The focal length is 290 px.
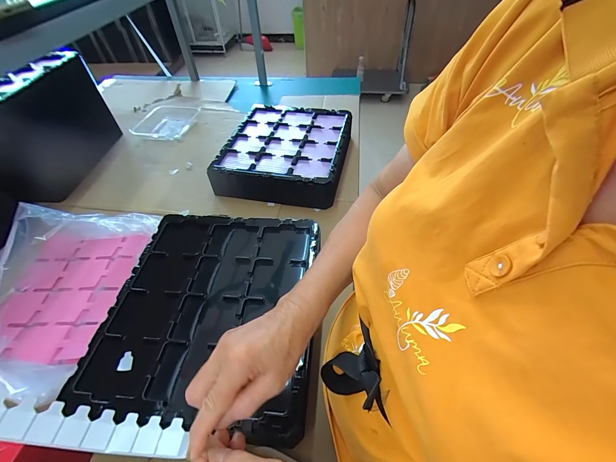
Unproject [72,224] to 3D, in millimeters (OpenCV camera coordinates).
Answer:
(-555, -16, 689)

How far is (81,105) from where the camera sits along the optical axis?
87.7 centimetres

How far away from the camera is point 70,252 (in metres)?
0.71

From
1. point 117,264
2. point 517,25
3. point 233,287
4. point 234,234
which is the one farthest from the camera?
point 117,264

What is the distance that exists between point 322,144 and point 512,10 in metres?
0.68

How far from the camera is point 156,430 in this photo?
0.866 feet

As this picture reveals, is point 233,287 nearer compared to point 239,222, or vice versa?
point 233,287

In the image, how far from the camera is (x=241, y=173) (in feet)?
2.52

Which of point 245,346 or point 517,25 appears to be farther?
point 245,346

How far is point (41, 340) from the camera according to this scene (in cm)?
56.4

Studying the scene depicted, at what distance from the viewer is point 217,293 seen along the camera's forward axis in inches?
20.35

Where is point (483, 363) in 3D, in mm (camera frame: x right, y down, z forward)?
(98, 74, 163)

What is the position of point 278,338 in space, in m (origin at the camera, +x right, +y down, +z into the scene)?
(-0.028, 0.100, 0.273)

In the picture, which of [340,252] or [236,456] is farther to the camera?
[340,252]

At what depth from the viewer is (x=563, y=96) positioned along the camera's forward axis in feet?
0.44

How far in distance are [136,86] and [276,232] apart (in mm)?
1311

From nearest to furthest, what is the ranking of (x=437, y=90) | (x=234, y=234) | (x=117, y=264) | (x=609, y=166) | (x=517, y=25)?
(x=609, y=166) < (x=517, y=25) < (x=437, y=90) < (x=234, y=234) < (x=117, y=264)

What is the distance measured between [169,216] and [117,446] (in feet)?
1.50

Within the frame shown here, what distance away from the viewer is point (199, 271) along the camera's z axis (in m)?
0.55

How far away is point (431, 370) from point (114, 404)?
433 millimetres

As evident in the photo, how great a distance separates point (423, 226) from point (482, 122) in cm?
8.0

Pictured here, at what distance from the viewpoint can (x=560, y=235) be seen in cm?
13.6

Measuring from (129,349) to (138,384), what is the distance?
6.5cm
